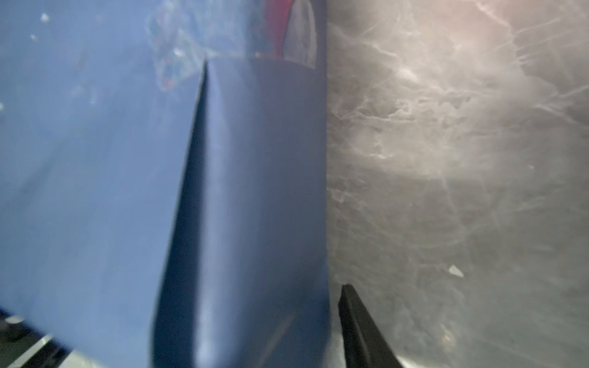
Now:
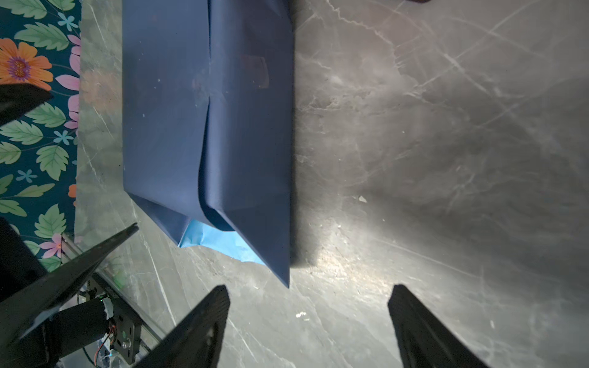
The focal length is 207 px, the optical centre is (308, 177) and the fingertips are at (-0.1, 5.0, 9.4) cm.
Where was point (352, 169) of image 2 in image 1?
[437, 221]
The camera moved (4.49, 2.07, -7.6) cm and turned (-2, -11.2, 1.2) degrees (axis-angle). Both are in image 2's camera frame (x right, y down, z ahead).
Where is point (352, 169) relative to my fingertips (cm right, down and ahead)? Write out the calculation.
Same point in image 1: (437, 221)
Lens distortion: small
Corrected for the turn = (437, 221) rotated by (2, 11.2, -1.2) degrees = (502, 216)
Parallax in x = 502 - 352 = 150 px
Pixels from centre = 502 - 308 = 194 px
Depth = (focal length * move right - pixels from centre * move ahead) / parallax = (207 * 4.49 - 194 * (-7.6)) / 150 = (929.43 - (-1474.4)) / 150 = 2403.83 / 150 = 16.0 cm
Right of the camera = (x - centre x) * depth / focal length = (352 - 308) * 16.0 / 207 = 3.4 cm
Down from the camera = (y - centre y) * depth / focal length = (169 - 177) * 16.0 / 207 = -0.6 cm
From the fingertips = (right, down, depth) - fingertips = (3.4, -0.6, 16.0) - (-0.1, 5.0, 9.4) = (3.5, -5.6, 6.6) cm
Between the fingers? no
